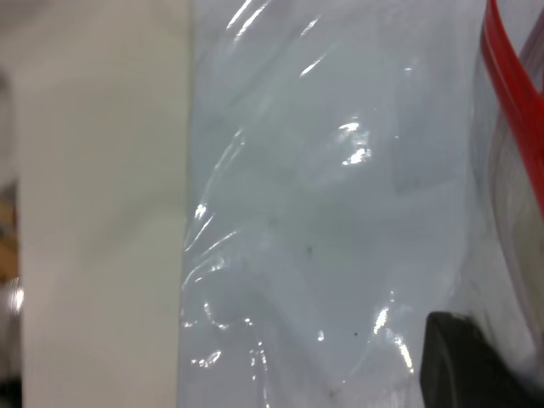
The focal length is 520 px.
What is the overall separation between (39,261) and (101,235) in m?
0.051

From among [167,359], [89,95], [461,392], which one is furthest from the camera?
[89,95]

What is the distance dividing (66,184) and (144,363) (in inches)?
5.14

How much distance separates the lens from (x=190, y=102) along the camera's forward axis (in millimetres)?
291

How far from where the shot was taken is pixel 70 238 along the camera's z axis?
30.8 cm

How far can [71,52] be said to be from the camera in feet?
1.189

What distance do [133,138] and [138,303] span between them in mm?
100

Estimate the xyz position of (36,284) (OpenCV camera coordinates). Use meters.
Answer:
(-0.138, 0.045, 0.311)

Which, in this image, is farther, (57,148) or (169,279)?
(57,148)

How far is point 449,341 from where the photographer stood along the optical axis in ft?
0.351

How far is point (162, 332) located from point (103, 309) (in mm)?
44

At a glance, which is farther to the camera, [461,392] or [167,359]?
[167,359]

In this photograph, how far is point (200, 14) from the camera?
0.310m

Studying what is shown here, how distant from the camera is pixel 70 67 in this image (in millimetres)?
358

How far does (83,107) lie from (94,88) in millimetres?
14

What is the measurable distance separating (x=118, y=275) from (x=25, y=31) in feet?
0.773

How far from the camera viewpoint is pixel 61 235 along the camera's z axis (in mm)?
313

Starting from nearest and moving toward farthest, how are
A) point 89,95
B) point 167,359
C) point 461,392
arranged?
1. point 461,392
2. point 167,359
3. point 89,95

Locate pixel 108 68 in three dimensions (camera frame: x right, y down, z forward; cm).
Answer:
(-10.3, -9.1, 33.7)

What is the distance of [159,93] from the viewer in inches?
12.04

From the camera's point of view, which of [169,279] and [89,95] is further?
[89,95]

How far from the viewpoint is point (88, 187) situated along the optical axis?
31.3cm

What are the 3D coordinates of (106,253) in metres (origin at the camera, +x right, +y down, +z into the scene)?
(-0.090, 0.025, 0.290)
